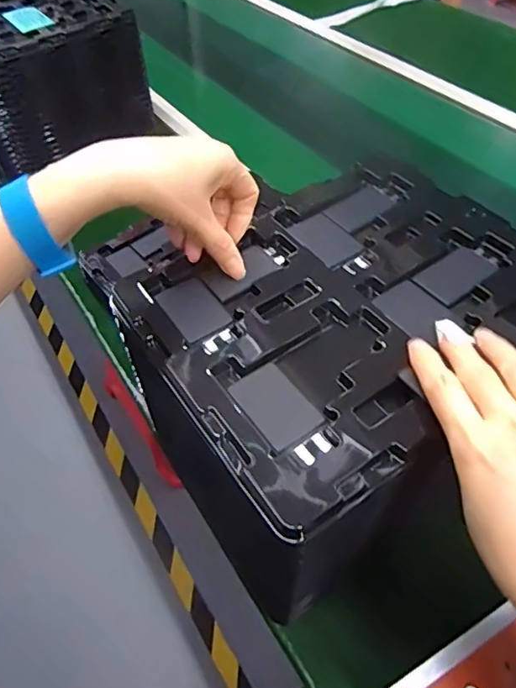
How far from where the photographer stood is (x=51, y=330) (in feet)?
5.316

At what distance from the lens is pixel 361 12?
1.205m

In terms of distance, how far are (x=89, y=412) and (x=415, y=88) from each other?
1098 millimetres

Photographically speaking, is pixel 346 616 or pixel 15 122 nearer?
pixel 346 616

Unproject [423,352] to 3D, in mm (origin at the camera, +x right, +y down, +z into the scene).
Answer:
(97, 4, 320)

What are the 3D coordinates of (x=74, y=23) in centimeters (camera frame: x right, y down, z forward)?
(-28.8, -50.4, 78.2)

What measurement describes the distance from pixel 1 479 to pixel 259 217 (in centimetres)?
69.5

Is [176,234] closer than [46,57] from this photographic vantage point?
Yes

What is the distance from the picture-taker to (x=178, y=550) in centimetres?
123.0

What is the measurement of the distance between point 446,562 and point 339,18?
3.880 feet

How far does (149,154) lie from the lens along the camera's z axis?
32.0 cm

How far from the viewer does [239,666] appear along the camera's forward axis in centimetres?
108.2

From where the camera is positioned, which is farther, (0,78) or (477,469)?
(0,78)

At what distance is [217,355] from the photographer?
1.139ft

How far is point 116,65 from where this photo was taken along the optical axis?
2.653ft

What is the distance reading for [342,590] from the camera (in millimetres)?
466

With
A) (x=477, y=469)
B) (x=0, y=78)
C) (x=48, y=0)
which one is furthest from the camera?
(x=48, y=0)

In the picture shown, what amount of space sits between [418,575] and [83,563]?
2.221 ft

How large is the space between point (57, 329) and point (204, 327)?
140.6 cm

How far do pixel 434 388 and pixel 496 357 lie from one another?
0.040 metres

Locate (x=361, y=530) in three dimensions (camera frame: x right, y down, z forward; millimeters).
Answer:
(89, 162, 482)

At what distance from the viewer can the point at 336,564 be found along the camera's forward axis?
47.4cm

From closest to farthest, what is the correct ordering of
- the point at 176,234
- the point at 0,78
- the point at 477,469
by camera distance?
the point at 477,469, the point at 176,234, the point at 0,78
